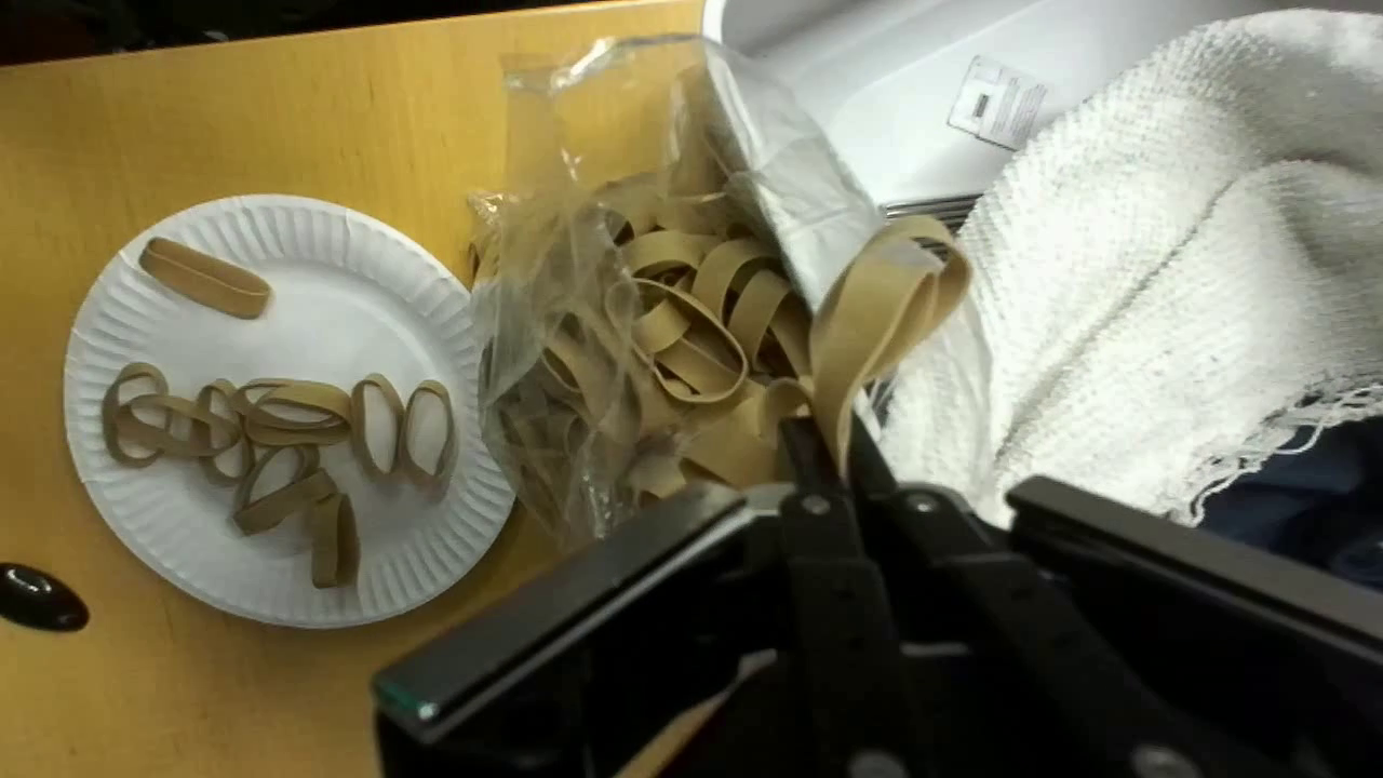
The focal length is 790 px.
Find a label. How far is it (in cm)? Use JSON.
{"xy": [1001, 98], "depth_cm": 37.1}
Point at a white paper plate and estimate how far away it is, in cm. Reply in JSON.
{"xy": [367, 314], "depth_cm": 39.6}
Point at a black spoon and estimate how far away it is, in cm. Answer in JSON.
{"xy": [40, 603], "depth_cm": 42.5}
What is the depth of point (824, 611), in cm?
9.5
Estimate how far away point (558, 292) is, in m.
0.263
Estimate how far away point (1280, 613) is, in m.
0.100
